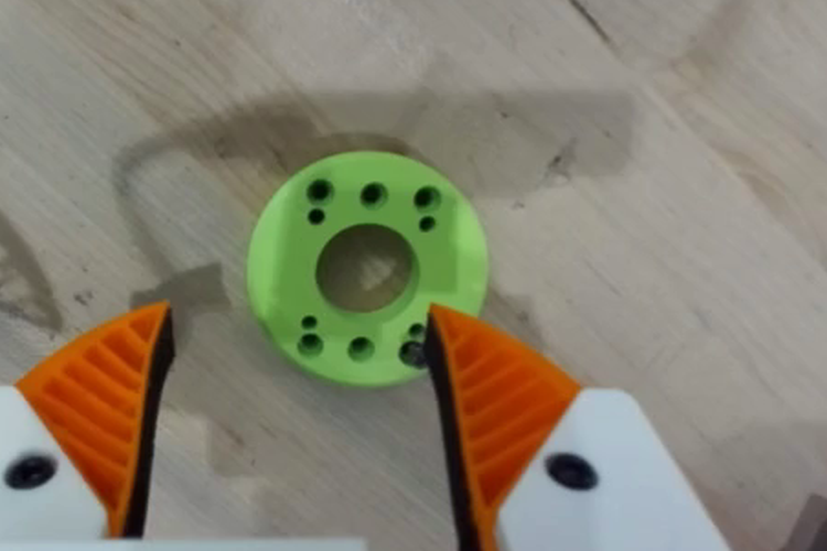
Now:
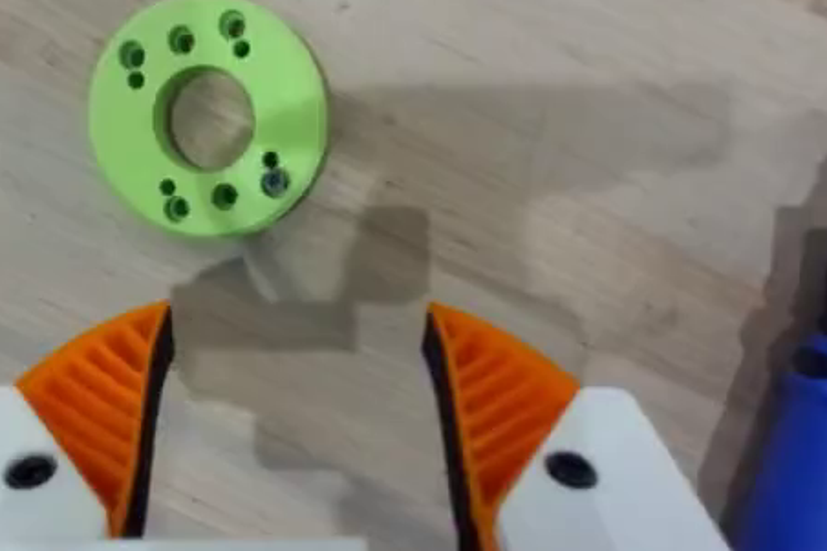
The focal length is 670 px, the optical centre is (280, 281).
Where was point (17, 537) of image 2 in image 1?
on the gripper
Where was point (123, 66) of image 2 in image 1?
[308, 199]
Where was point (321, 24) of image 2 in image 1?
[495, 212]
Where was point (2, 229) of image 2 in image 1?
[112, 294]
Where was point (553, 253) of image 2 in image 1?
hidden
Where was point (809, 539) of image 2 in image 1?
out of view
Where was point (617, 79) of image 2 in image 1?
[727, 348]
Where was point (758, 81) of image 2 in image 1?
out of view
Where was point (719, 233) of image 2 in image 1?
[756, 498]
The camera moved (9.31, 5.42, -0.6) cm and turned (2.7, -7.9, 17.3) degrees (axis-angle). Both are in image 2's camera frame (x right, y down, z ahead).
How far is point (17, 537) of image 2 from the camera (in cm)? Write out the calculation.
Same point in image 1: it moves with the camera, so can't triangulate
Estimated depth ≈ 10.3 cm
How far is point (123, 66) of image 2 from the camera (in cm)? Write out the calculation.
Same point in image 1: (308, 199)
Lens distortion: small
Without the rotation = (308, 199) rotated by (-2.7, 7.9, -17.3) degrees = (379, 211)
Disparity in x = 379 - 123 = 256 px
Pixels from centre = 379 - 280 = 99 px
Depth = (focal length * move right - pixels from centre * move ahead) / disparity = (670 * 9.31 - 99 * (-0.6)) / 256 = (6237.7 - (-59.4)) / 256 = 6297.1 / 256 = 24.6 cm
